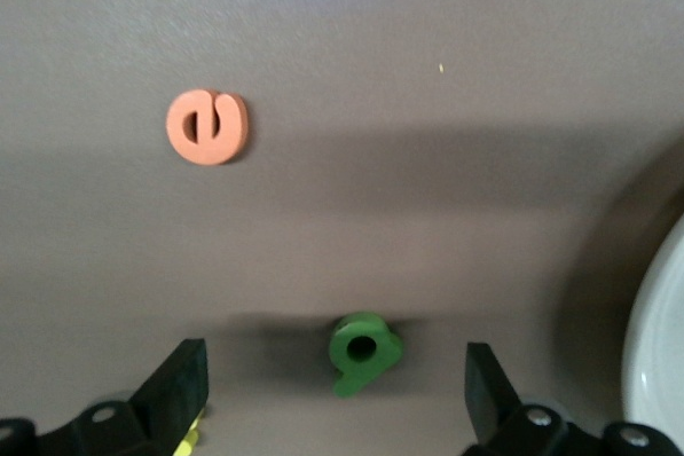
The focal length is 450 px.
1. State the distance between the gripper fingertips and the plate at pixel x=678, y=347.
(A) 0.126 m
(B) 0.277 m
(A)
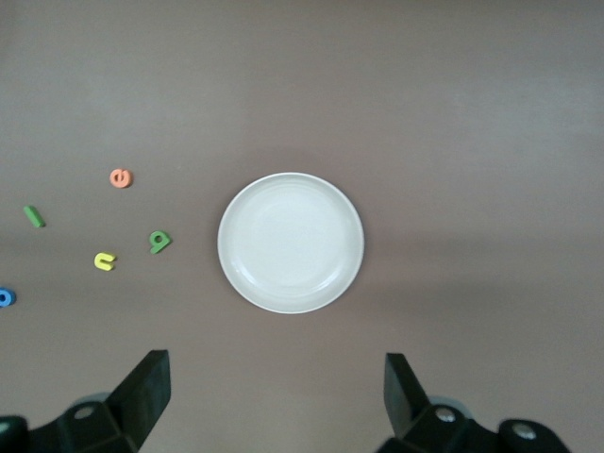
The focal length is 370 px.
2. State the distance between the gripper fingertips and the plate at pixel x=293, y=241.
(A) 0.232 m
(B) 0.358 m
(B)
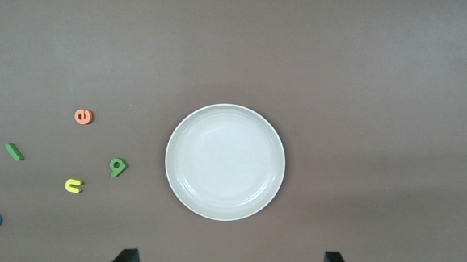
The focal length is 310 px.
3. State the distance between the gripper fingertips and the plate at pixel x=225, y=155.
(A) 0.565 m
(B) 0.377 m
(B)
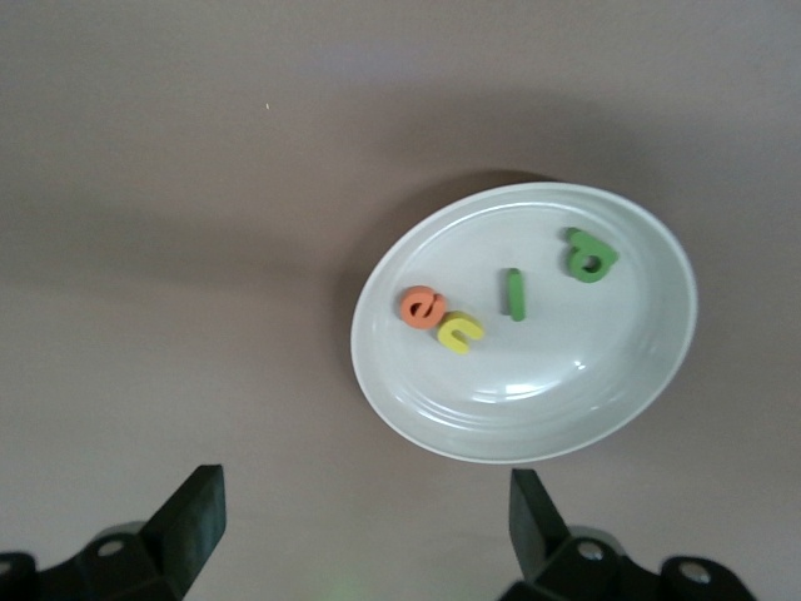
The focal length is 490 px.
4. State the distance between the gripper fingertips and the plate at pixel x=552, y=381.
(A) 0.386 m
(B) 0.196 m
(B)
